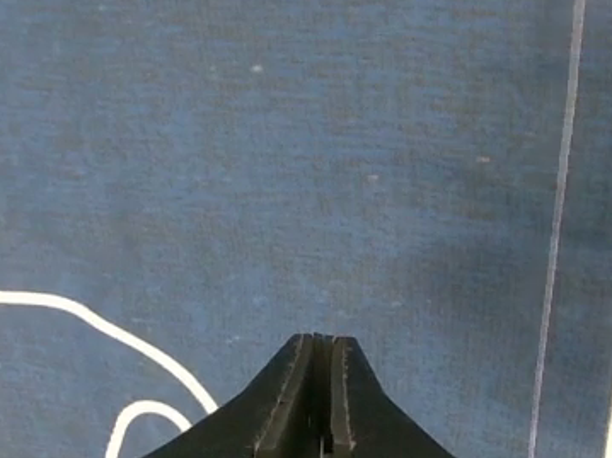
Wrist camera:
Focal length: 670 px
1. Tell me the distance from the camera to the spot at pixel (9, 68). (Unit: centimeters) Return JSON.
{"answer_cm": 21.0}
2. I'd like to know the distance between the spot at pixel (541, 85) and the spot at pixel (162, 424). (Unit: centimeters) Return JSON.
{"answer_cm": 17.6}
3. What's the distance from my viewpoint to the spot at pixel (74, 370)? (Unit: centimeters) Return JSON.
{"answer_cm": 25.3}
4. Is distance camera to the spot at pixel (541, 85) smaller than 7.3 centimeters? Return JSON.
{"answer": false}
